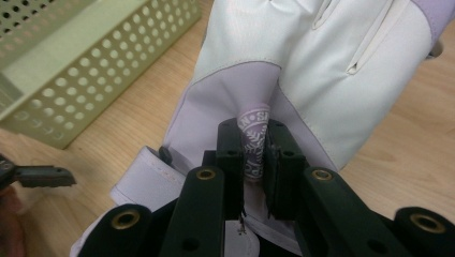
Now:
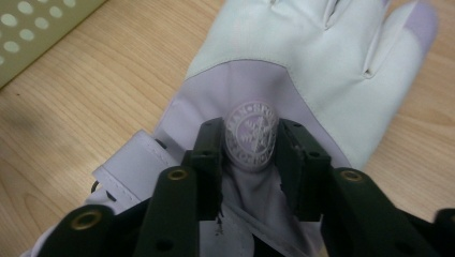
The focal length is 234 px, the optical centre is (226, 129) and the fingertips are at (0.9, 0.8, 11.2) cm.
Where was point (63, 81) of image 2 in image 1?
[113, 138]
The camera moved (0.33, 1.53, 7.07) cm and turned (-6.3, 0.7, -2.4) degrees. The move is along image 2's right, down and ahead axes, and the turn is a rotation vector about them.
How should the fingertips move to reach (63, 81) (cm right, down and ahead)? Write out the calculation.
Match in image 1: (113, 138)
Lens distortion: small
With the camera's turn undone = (113, 138) rotated by (6.3, -0.7, 2.4) degrees = (109, 107)
Disparity in x = 109 - 63 = 46 px
Pixels from centre = 109 - 226 = -117 px
Depth = (focal length * move right - pixels from centre * move ahead) / disparity = (234 * 0.33 - (-117) * 7.07) / 46 = (77.22 - (-827.19)) / 46 = 904.41 / 46 = 19.7 cm
Right of the camera ≈ -13.9 cm
Down from the camera ≈ -4.0 cm
Offset = (right, down, depth) - fingertips = (-13.9, -4.0, 19.7) - (0.9, 0.8, 11.2) = (-14.8, -4.8, 8.5) cm
If I closed now, would that point be between the fingertips? no
